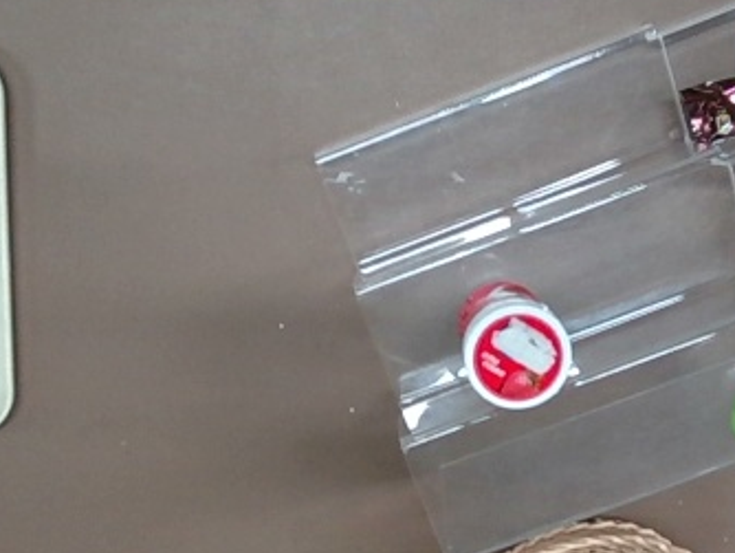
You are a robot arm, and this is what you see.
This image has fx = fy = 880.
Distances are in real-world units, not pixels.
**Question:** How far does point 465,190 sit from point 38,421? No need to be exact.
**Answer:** about 13 in

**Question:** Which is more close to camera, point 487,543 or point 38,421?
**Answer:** point 487,543

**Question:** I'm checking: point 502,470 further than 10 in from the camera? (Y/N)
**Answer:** Y

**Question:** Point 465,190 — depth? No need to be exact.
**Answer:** about 22 in

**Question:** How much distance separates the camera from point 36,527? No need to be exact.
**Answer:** about 25 in

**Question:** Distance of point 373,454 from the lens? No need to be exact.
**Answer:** about 24 in

